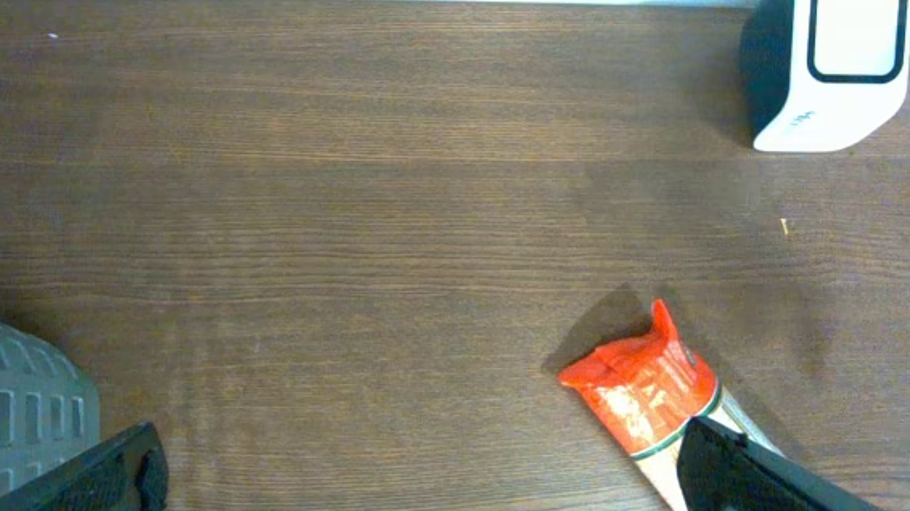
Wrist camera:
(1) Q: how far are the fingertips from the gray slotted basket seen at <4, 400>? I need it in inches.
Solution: 9.2in
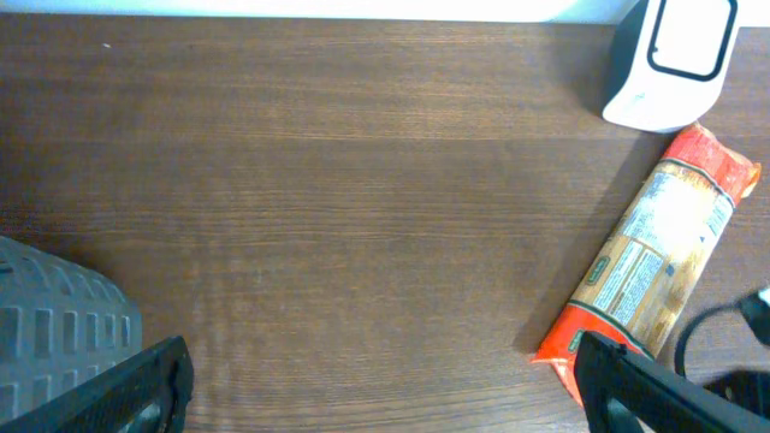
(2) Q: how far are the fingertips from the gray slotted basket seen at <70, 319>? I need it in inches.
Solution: 9.2in
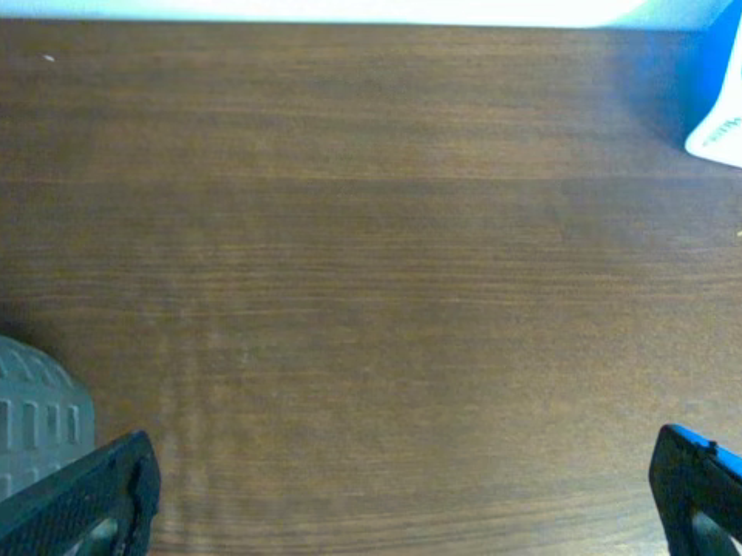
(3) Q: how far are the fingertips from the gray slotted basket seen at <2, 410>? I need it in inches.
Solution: 9.2in
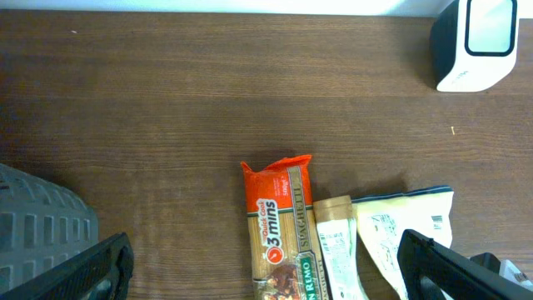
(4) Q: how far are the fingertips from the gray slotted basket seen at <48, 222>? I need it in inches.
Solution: 9.5in
